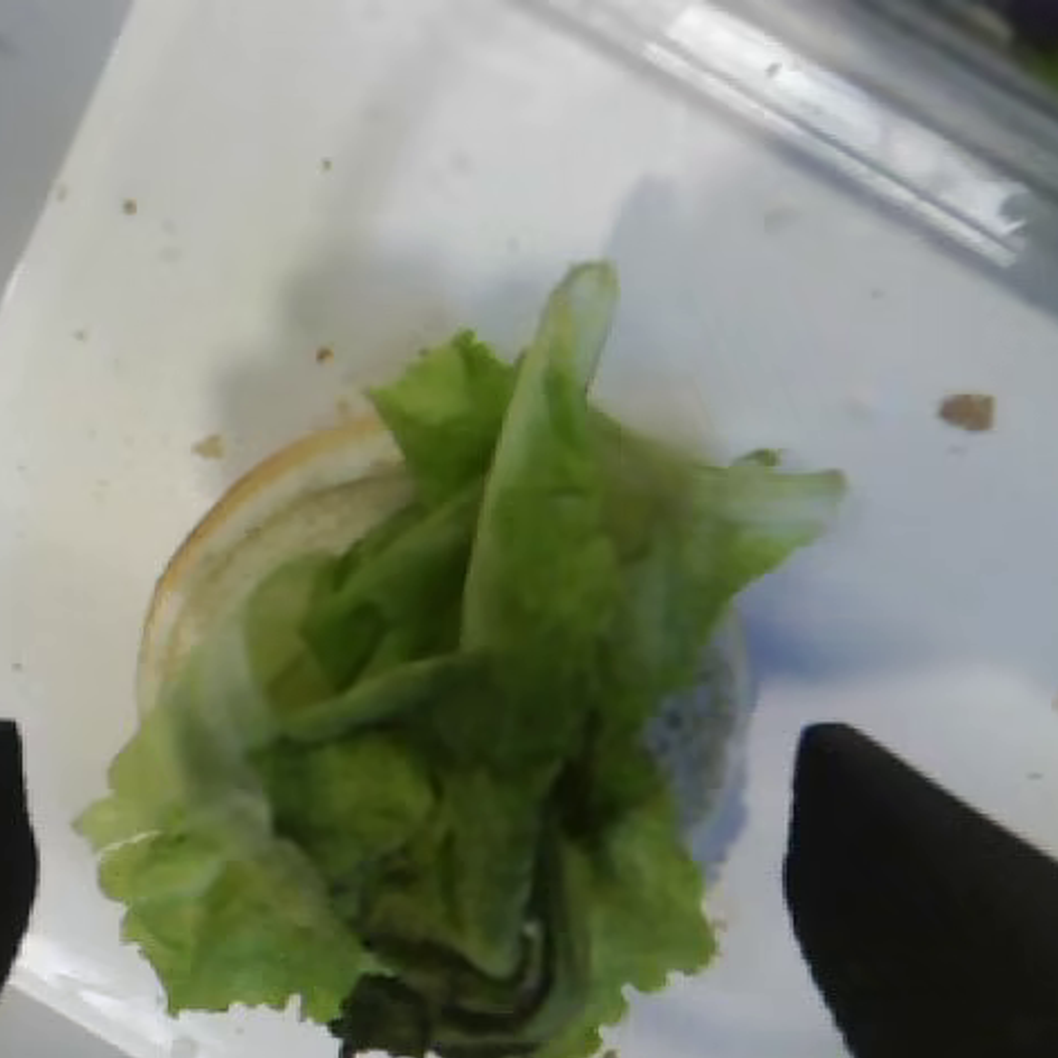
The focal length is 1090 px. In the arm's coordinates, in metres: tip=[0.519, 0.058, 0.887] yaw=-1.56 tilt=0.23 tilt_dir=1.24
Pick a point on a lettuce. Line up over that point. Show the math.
Lettuce: pixel (494, 740)
Going straight down, the gripper lands at: (434, 741)
Offset right in the image: about 0.007 m
Offset up in the image: about 0.001 m
Image right, in the arm's axes = (cos(yaw), sin(yaw)) = (cos(-1.56), sin(-1.56)) = (0.011, -1.000)
Image up, in the arm's axes = (-sin(yaw), cos(yaw)) = (1.000, 0.011)
Move = offset right * image right + offset up * image up = 0.007 * (0.011, -1.000) + 0.001 * (1.000, 0.011) = (0.001, -0.007) m
Target = tip + move = (0.519, 0.058) + (0.001, -0.007) = (0.520, 0.051) m
Distance to move = sqrt(0.001^2 + (-0.007)^2) = 0.007 m
Already lined up (within 0.02 m)? 0.007 < 0.02, so yes
